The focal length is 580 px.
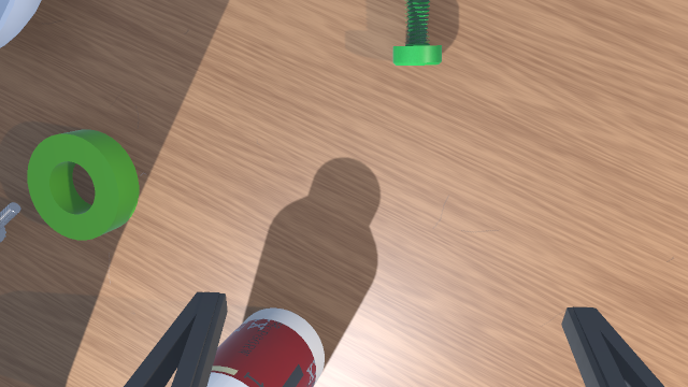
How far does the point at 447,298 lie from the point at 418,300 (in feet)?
0.052

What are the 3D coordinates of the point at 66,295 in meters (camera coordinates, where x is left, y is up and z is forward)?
(0.185, -0.068, 0.388)

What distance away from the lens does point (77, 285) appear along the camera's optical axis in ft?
1.255

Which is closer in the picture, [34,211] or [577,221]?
[577,221]

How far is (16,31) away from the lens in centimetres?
30.6

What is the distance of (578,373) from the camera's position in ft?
0.983

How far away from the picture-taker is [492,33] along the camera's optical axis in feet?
0.895

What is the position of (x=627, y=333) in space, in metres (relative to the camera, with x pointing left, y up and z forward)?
(-0.140, -0.069, 0.288)

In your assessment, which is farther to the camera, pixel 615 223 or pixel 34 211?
pixel 34 211

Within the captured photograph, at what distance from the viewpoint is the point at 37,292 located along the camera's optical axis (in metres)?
0.395

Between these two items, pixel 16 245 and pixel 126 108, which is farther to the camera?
pixel 16 245

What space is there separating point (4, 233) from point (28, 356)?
92mm

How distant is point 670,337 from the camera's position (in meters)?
0.282

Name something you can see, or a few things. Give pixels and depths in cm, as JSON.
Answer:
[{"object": "bolt", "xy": [417, 38], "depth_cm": 26.7}]

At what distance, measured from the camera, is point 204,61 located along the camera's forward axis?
318 mm

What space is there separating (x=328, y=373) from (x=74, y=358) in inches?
7.27

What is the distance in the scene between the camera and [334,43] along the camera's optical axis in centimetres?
29.5

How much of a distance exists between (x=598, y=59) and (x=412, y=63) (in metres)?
0.084
